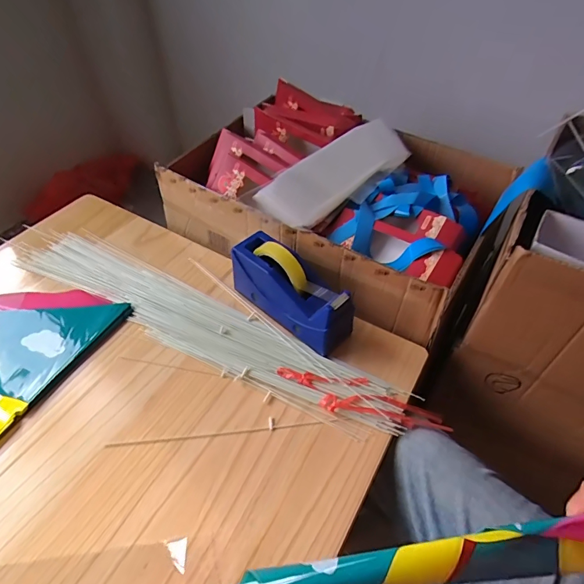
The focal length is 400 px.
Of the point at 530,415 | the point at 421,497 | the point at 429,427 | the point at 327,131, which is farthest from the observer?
the point at 327,131

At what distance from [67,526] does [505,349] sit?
593 millimetres

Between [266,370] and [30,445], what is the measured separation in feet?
1.024

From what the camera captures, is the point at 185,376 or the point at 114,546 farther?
the point at 185,376

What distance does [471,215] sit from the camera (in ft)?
2.449

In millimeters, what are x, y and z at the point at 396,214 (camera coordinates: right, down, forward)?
(177, -131, 678)

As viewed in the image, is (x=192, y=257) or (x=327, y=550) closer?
(x=327, y=550)

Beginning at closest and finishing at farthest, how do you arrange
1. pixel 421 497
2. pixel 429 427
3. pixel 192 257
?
pixel 421 497 → pixel 429 427 → pixel 192 257

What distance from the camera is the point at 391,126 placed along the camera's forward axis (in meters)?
0.846

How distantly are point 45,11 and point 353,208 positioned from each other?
1541mm

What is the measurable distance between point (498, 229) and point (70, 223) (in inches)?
35.09

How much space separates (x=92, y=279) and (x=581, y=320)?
73.2cm

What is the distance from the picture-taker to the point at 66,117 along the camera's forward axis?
1.548 m

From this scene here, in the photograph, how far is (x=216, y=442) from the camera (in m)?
0.512

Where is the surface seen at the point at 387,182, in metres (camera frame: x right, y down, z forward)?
(0.170, -0.196, 0.715)

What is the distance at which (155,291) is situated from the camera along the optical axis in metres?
0.677

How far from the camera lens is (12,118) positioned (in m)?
1.410

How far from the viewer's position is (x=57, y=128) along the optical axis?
1.539m

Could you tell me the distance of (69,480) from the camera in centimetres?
47.9

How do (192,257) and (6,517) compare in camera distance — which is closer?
(6,517)

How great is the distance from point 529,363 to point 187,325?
50.3cm

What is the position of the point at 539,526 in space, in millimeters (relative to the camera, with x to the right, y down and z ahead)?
(201, 191, 325)

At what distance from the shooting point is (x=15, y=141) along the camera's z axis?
144.2 cm
